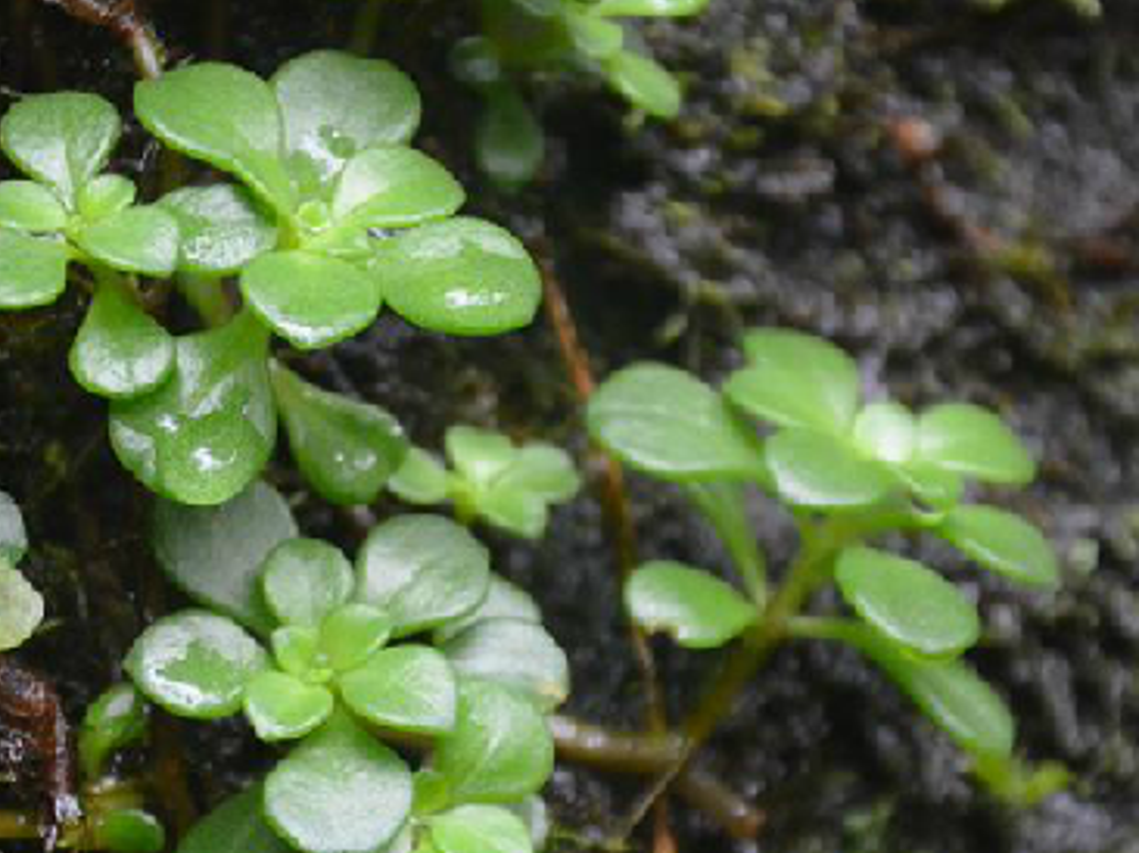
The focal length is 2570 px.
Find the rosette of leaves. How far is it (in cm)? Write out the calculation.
Position in the image: (832, 518)
Edge pixels: (614, 375), (1012, 723)
Span in the image = √((1012 - 614)² + (723 - 375)²) = 529 px
Real span ≈ 4.5 cm
Distance = focal length × real span / span in the image = 2570 × 4.5 / 529 = 21.9 cm
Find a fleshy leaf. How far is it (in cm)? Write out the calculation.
Position in the image: (670, 424)
Edge pixels: (595, 393), (757, 462)
Span in the image = √((757 - 595)² + (462 - 393)²) = 176 px
Real span ≈ 1.5 cm
Distance = focal length × real span / span in the image = 2570 × 1.5 / 176 = 21.9 cm
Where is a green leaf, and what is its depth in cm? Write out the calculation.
Position in the image: (203, 418)
Edge pixels: (157, 490), (259, 325)
Span in the image = √((259 - 157)² + (490 - 325)²) = 194 px
Real span ≈ 1.5 cm
Distance = focal length × real span / span in the image = 2570 × 1.5 / 194 = 19.9 cm
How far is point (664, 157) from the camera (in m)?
0.247
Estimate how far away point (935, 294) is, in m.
0.257
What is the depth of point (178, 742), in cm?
20.4
